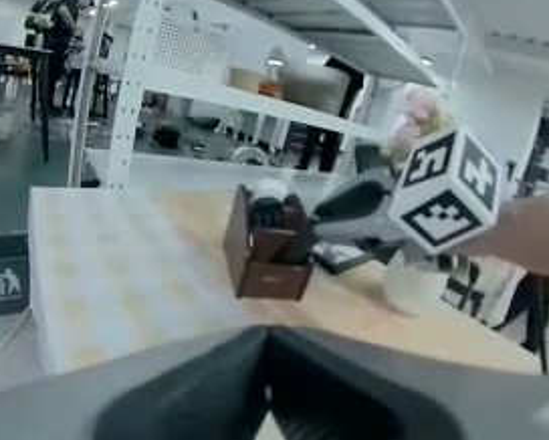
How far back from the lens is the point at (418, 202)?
about 23.4 centimetres
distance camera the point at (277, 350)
about 10.5 centimetres
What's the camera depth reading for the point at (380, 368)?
about 7.8 centimetres
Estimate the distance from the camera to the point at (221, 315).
about 38.0 centimetres
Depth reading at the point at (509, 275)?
about 139.2 centimetres
